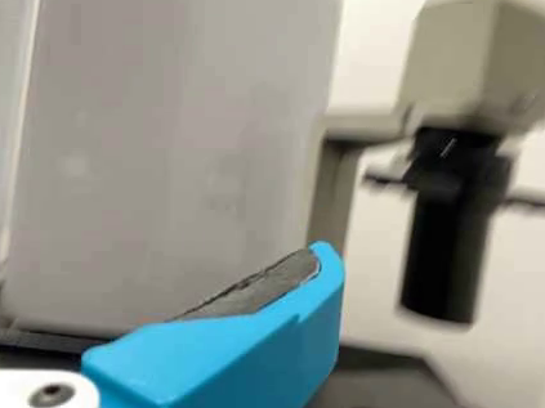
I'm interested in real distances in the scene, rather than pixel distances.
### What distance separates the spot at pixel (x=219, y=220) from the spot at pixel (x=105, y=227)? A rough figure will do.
10 centimetres

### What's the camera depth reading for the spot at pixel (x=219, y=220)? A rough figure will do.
51 centimetres

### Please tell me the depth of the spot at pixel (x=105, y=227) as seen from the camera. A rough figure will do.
50 centimetres

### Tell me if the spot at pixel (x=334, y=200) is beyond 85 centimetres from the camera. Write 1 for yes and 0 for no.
0

